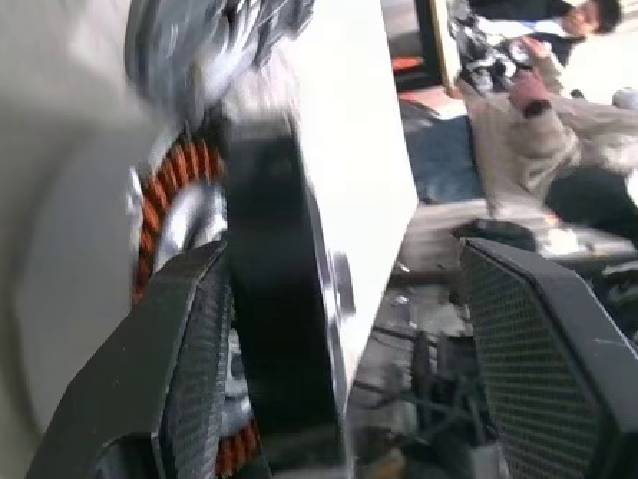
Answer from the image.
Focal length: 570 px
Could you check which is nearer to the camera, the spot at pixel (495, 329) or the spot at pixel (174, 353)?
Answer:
The spot at pixel (174, 353), I think.
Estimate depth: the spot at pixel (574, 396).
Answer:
Estimated at 66 mm.
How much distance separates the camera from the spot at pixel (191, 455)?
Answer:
Roughly 70 mm from the viewpoint.
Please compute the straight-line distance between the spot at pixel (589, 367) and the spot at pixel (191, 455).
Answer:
About 48 mm apart.
